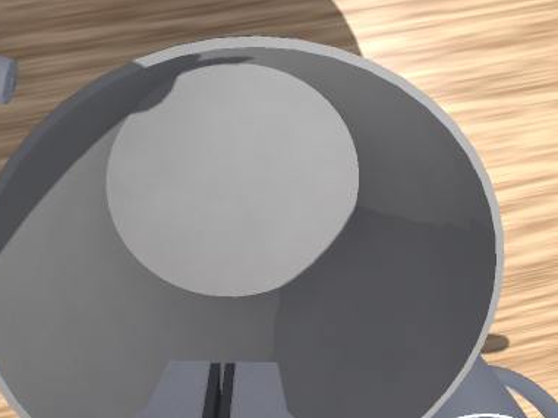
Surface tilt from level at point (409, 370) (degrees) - 80 deg
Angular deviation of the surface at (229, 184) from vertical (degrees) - 90 deg
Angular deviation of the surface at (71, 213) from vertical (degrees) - 15 deg
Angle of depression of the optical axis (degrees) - 64 deg
